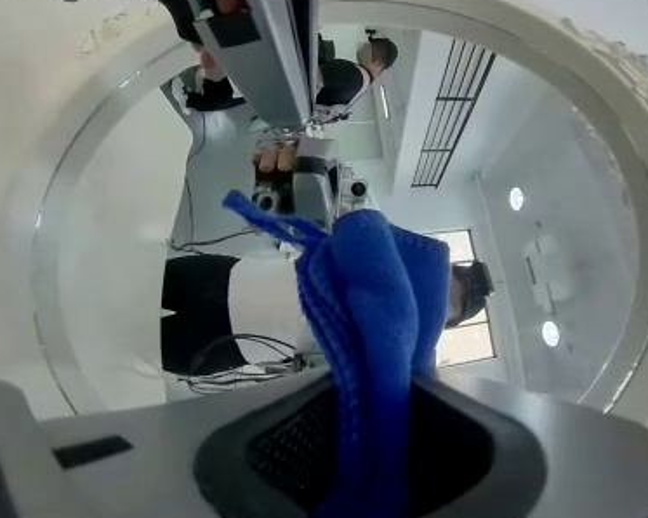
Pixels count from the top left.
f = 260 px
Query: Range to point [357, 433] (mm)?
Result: I'd estimate 80 mm.
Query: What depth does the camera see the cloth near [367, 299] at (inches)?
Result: About 3.7 in from the camera.
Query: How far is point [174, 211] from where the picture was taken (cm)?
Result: 70.8 cm or so.
